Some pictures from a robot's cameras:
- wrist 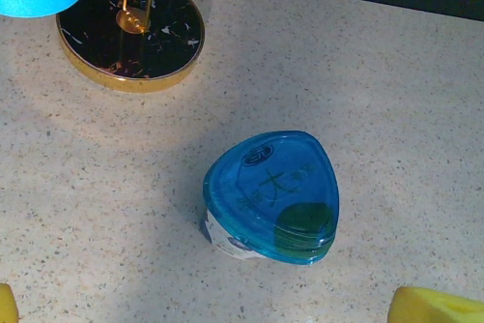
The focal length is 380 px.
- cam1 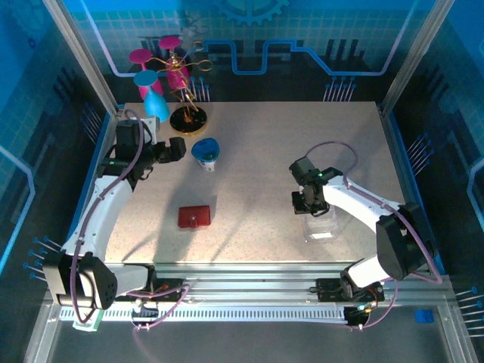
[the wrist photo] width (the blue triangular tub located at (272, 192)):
9.6 cm
